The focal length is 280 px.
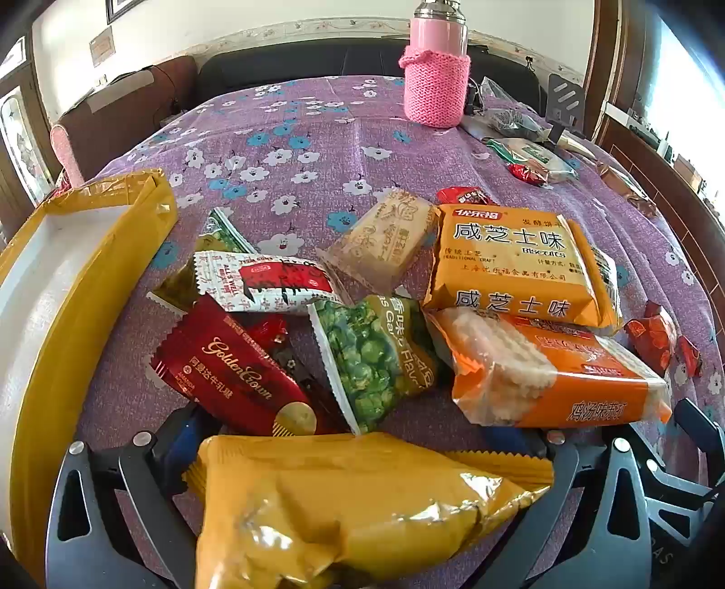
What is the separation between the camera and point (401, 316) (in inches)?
4.14

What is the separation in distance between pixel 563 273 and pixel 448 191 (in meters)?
0.107

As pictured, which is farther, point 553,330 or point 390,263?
point 390,263

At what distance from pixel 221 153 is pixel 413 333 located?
0.800 ft

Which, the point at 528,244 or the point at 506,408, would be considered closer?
the point at 506,408

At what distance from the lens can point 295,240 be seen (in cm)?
16.5

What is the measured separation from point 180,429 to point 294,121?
0.351 m

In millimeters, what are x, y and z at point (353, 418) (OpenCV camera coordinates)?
(1, 38, 83)

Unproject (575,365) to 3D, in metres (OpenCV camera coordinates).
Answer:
(0.085, 0.026, 0.077)

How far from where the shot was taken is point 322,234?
0.551 ft

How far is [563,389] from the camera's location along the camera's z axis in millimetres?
72

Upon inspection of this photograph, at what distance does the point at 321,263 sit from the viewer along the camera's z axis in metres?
0.146

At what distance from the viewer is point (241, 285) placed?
4.09 inches

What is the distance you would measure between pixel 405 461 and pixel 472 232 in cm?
11.1

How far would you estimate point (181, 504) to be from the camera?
7.8cm

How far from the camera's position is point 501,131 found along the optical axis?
268 millimetres

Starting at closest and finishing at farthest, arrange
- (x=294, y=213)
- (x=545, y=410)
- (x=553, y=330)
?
(x=545, y=410), (x=553, y=330), (x=294, y=213)

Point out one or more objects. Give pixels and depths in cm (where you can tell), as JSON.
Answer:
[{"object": "yellow tray", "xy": [68, 290]}, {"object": "crinkled yellow packet", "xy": [345, 508], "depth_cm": 5.1}]
